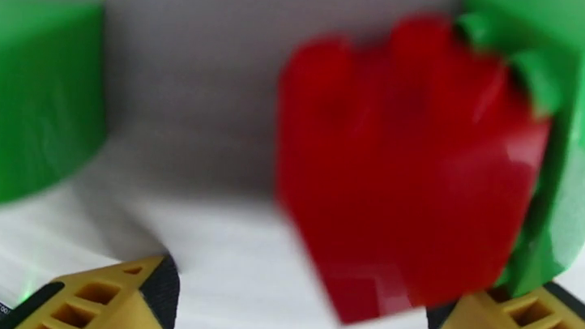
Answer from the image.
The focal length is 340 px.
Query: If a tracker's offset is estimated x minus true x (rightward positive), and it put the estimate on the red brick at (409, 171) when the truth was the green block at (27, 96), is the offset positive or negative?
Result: positive
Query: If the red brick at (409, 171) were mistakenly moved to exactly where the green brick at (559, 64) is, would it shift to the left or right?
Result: right
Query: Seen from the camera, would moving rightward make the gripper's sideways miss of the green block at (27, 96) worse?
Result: yes
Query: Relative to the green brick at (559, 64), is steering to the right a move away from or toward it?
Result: toward
